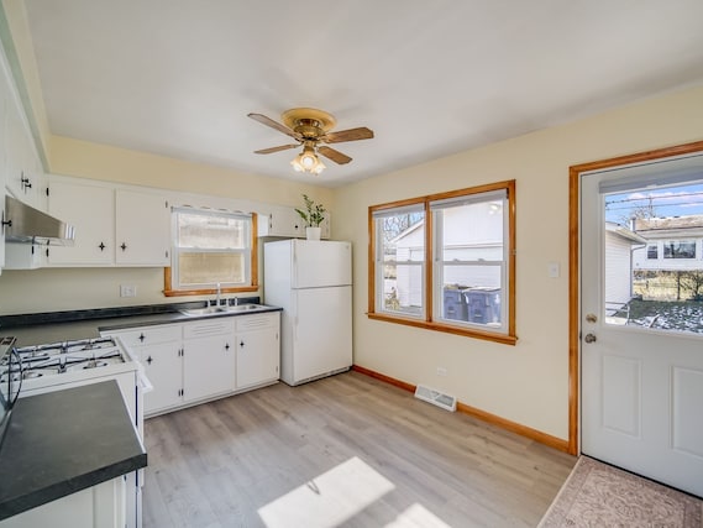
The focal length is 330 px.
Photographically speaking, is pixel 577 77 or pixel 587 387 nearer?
pixel 577 77

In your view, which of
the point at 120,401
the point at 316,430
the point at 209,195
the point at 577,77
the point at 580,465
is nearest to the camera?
the point at 120,401

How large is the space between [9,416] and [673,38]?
3.16 m

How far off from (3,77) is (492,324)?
3.39 m

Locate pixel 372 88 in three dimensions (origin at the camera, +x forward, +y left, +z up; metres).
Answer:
(2.03, -0.14, 1.09)

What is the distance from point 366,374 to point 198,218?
9.02 ft

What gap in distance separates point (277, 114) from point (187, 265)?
7.22 ft

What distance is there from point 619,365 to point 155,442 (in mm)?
3558

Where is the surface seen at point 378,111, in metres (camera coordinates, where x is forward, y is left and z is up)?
(2.33, -0.20, 1.09)

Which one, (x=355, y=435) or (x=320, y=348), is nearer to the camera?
(x=355, y=435)

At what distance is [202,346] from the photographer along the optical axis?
132 inches

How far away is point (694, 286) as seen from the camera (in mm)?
1927

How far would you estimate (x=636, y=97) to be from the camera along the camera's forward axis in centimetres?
204

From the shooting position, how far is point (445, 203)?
10.8 ft

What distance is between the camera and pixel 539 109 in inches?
87.8

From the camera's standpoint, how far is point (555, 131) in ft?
8.18

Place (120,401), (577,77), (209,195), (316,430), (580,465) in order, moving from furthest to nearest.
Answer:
1. (209,195)
2. (316,430)
3. (580,465)
4. (577,77)
5. (120,401)

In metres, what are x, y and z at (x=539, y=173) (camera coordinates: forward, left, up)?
(2.60, -1.54, 0.74)

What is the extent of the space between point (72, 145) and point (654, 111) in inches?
177

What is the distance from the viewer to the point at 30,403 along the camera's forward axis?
135cm

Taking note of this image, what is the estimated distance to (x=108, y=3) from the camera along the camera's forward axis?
1445 millimetres

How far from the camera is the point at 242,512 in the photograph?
1953 mm

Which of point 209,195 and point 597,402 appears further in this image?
point 209,195
